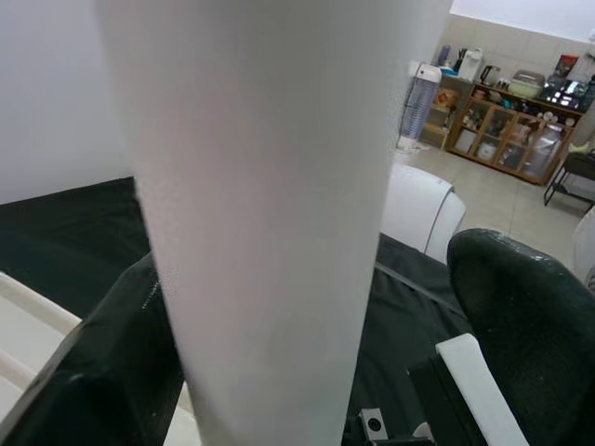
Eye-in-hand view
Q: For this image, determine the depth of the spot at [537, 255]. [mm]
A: 72 mm, roughly.
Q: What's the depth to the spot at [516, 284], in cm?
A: Depth: 7.1 cm.
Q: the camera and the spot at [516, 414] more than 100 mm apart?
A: No
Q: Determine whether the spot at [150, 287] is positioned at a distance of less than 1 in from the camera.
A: No
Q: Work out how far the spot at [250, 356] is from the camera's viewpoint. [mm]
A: The depth is 61 mm.
